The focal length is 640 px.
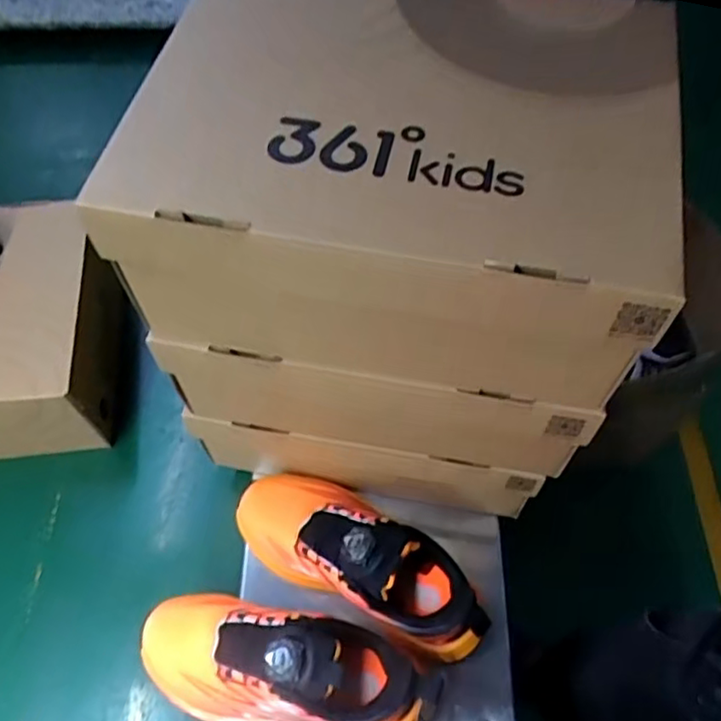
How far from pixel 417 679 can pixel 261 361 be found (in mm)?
242

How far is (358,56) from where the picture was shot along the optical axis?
1.508 ft

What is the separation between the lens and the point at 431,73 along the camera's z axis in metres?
0.411

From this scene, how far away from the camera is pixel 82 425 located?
0.614 meters

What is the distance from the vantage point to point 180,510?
0.636 m

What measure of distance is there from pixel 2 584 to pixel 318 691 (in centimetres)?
34.7

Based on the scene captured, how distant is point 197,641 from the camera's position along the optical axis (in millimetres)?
487

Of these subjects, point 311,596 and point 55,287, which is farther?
point 55,287

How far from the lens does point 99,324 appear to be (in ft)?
2.030

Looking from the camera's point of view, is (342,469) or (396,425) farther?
(342,469)

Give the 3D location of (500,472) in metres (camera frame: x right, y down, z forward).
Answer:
(0.109, 0.088, 0.496)

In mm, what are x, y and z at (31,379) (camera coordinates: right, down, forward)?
(-294, 18, 574)

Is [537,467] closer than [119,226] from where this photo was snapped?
No

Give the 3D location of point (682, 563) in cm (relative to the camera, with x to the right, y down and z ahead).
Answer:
(41.3, 26.1, 80.5)

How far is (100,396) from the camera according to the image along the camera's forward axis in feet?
2.126

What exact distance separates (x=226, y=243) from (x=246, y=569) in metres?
0.351

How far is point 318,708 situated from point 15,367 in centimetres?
40.1

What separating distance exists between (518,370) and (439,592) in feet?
0.745

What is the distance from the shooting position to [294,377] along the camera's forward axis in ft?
1.408

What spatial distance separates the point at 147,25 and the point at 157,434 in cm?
60.5

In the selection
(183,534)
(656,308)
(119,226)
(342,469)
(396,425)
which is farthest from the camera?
(183,534)

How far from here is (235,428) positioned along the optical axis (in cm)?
51.9

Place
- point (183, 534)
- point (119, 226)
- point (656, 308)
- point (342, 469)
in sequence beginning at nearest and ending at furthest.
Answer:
point (656, 308) → point (119, 226) → point (342, 469) → point (183, 534)
